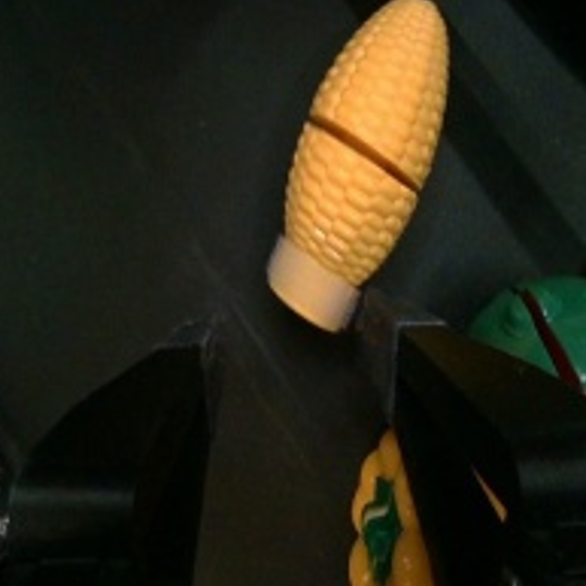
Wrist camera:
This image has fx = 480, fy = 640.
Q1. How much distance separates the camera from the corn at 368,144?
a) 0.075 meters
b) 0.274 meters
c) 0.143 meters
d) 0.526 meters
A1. c

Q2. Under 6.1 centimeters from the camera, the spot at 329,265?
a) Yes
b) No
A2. b

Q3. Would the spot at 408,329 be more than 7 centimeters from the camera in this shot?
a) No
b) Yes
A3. b

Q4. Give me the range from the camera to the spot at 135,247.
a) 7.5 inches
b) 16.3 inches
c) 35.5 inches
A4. a

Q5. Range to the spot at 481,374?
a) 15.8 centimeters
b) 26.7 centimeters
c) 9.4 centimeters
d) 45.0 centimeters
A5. c

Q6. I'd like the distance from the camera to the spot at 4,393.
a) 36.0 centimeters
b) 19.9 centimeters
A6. b

